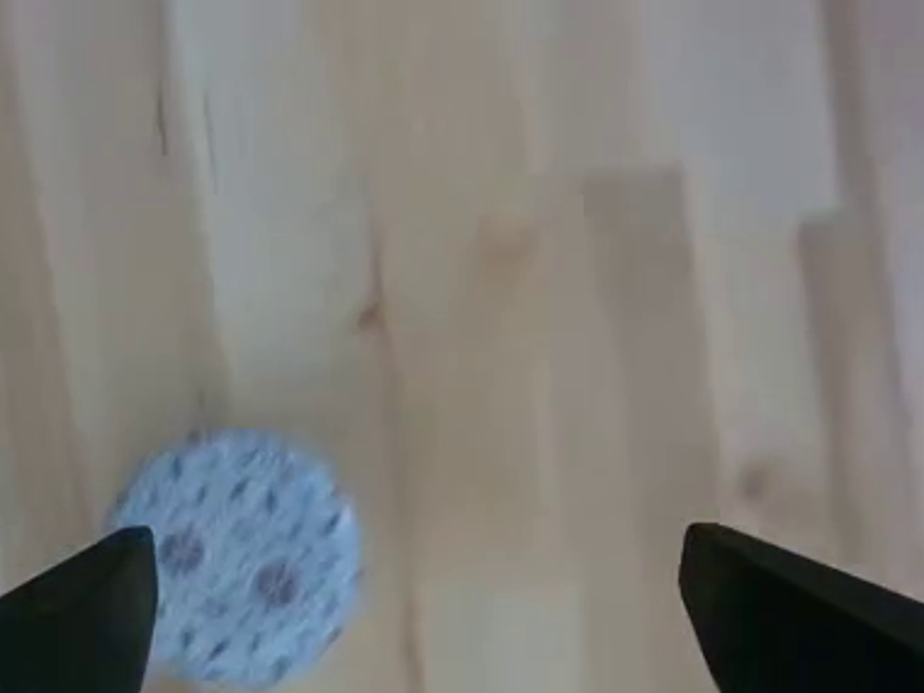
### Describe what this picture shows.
A blurry view looking down on a wooden surface, with a round, pale, dark-speckled object at the lower left and two black gripper fingers at the bottom edges.

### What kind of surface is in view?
It is a light wooden surface made of joined strips, with a few knots.

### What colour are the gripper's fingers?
Black

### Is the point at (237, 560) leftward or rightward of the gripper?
Going by the photo, left.

